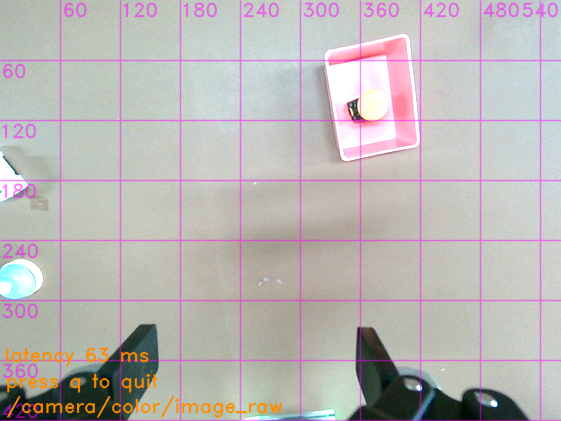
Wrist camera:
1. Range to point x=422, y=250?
about 57.6 centimetres
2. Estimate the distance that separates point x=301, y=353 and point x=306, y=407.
about 12.2 centimetres
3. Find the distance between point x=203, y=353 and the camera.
about 62.3 centimetres
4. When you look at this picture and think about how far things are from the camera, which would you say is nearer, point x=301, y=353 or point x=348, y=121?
point x=348, y=121
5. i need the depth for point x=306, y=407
about 65.5 centimetres
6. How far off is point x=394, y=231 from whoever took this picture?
about 56.7 centimetres
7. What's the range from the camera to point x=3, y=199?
about 52.0 centimetres
